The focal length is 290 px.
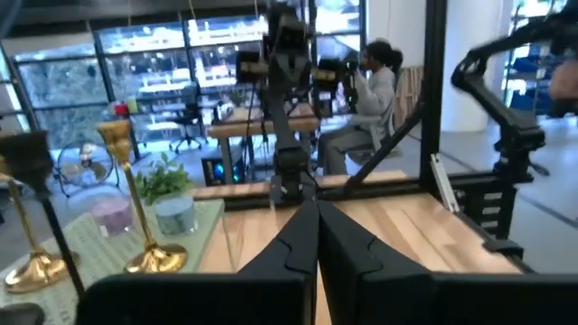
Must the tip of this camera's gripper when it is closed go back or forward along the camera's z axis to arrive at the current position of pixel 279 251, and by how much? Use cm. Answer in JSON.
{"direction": "back", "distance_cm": 4.2}

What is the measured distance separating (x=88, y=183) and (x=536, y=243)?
455.8 centimetres

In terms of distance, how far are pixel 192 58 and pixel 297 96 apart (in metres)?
4.50

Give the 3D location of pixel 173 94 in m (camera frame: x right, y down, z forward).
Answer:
(-1.852, -1.121, 4.605)

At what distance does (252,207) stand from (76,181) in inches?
154.25

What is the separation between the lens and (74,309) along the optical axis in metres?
0.28

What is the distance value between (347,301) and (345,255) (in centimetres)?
1.1

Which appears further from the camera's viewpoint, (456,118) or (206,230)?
(456,118)

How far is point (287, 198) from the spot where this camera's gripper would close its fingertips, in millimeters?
702

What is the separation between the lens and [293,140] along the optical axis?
762 mm

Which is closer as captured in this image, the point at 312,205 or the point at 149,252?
the point at 312,205

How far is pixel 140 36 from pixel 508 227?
5.14 meters

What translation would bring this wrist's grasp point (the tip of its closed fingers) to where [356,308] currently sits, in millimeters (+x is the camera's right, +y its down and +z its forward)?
(4, 11, -47)

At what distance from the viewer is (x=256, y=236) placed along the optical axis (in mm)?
686

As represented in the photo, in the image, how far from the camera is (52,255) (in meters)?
0.35

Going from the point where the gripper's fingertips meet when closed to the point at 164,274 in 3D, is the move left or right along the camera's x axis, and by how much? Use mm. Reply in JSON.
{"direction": "left", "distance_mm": 26}

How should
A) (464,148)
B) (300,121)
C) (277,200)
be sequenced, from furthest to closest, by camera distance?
1. (464,148)
2. (300,121)
3. (277,200)

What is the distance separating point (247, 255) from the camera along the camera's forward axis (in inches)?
24.35

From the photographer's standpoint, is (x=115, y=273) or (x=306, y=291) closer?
(x=306, y=291)

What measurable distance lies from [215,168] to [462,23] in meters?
3.51

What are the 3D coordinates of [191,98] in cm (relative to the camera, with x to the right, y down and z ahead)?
(-158.9, -105.5, 463.6)

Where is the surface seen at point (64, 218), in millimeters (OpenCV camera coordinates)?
(-2291, 534, 2926)

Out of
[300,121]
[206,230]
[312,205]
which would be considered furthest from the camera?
[300,121]

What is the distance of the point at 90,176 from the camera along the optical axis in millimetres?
3793

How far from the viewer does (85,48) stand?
4.38 meters

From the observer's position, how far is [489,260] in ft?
1.74

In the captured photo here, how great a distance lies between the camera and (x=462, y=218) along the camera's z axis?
2.205 ft
